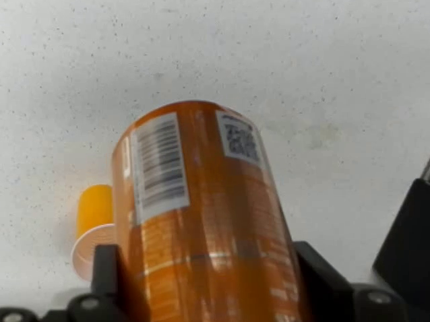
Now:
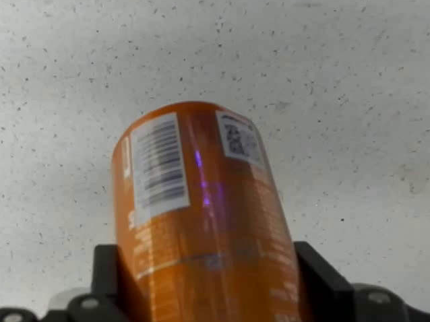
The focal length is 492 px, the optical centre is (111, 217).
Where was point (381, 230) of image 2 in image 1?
hidden
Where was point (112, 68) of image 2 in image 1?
[45, 44]
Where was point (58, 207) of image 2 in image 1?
[10, 141]
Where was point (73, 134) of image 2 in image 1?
[20, 89]
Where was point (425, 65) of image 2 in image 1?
[246, 51]
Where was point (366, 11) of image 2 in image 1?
[205, 14]
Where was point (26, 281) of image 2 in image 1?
out of view
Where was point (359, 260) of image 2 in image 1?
hidden
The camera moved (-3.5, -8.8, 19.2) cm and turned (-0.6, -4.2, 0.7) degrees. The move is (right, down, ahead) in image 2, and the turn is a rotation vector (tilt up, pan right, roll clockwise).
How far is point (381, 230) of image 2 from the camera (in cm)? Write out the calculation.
Same point in image 1: hidden, so can't triangulate
Depth ≈ 44.5 cm
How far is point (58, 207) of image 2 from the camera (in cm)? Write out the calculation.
Same point in image 1: (10, 141)
Lens distortion: small
Corrected for the turn = (10, 141) rotated by (0.6, 4.2, -0.7) degrees = (46, 138)
Shift in y = 138 − 207 = -69 px
Pixels from centre = 138 − 217 = -79 px
Depth = (focal length × move down − pixels from centre × move ahead) / shift = (492 × (-8.8) − (-79) × 19.2) / (-69) = (-4329.6 − (-1516.8)) / (-69) = -2812.8 / (-69) = 40.8 cm
